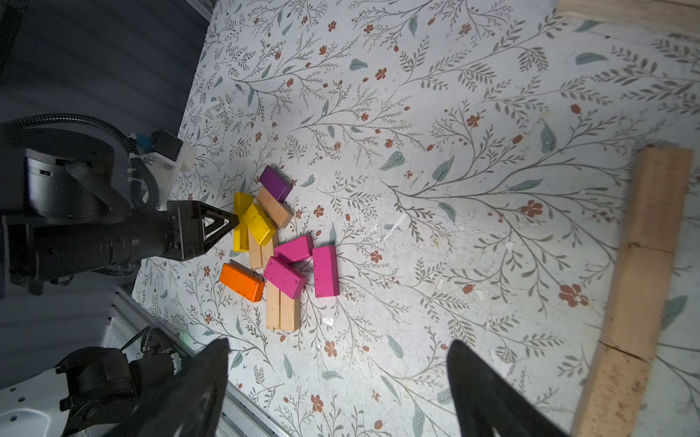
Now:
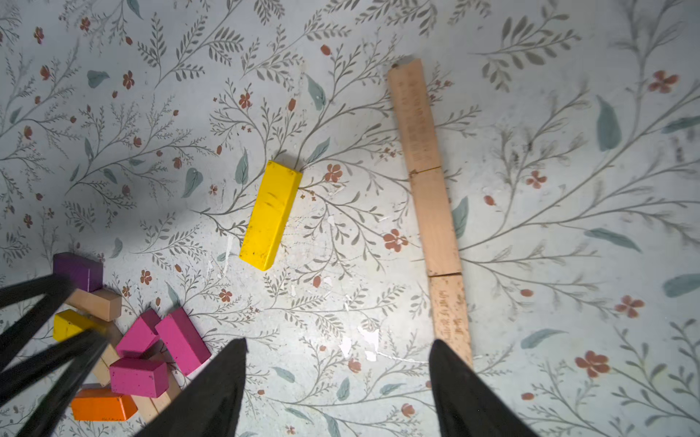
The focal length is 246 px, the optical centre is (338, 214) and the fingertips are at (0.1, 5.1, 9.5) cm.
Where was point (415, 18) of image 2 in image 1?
[696, 114]
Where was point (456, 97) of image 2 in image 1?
out of view
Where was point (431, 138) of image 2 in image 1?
[672, 222]
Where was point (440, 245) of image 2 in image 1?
[636, 324]
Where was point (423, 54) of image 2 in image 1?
[693, 146]
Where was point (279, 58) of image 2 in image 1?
[523, 100]
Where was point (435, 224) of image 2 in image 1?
[638, 301]
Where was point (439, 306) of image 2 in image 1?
[607, 379]
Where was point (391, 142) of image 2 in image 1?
[612, 208]
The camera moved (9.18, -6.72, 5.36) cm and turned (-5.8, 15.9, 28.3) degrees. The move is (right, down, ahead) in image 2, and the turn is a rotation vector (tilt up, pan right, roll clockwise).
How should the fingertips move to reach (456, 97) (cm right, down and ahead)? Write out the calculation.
Match in image 1: out of view, so can't triangulate
Depth ≈ 18.7 cm
Right of the camera ≈ 9.0 cm
Down from the camera ≈ -8.3 cm
From the fingertips = (right, down, depth) - fingertips = (9.0, -8.3, 18.7) - (0.1, 5.1, 9.5) = (8.9, -13.4, 9.2) cm
Would the fingertips close on that exact spot? no
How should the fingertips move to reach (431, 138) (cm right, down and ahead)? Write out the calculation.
Match in image 1: (672, 222)
Lens distortion: small
Corrected for the turn = (672, 222) rotated by (5.8, -15.9, -28.3) degrees = (505, 89)
Shift in x = 505 - 431 = 74 px
Pixels from centre = 505 - 338 = 167 px
Depth = (focal length × move right - pixels from centre × move ahead) / shift = (246 × 9.18 - 167 × 5.36) / 74 = (2258.28 - 895.12) / 74 = 1363.16 / 74 = 18.4 cm
Right of the camera ≈ 6.9 cm
Down from the camera ≈ -5.3 cm
From the fingertips = (right, down, depth) - fingertips = (6.9, -5.3, 18.4) - (0.1, 5.1, 9.5) = (6.8, -10.4, 8.9) cm
Would the fingertips close on that exact spot? no
